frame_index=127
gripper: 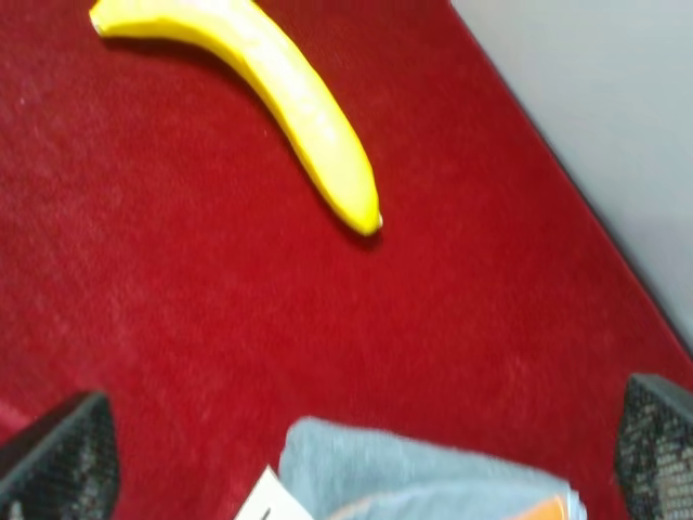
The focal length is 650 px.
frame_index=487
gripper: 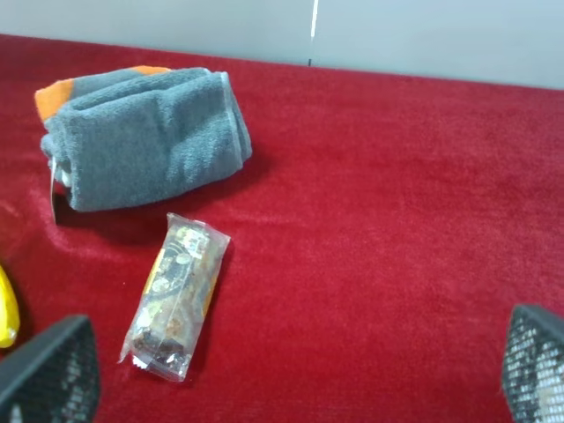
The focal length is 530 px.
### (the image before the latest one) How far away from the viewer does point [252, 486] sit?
35.8 cm.

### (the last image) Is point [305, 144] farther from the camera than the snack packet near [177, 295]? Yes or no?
Yes.

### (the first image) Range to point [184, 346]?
35.9 cm.

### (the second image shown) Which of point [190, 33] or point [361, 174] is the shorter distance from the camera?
Point [361, 174].

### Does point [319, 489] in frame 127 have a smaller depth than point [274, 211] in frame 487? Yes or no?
Yes.

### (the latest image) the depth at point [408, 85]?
64.9 cm.

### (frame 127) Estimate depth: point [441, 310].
39.0 cm.

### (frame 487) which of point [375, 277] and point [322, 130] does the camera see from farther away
Point [322, 130].

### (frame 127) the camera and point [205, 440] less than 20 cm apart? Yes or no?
No.

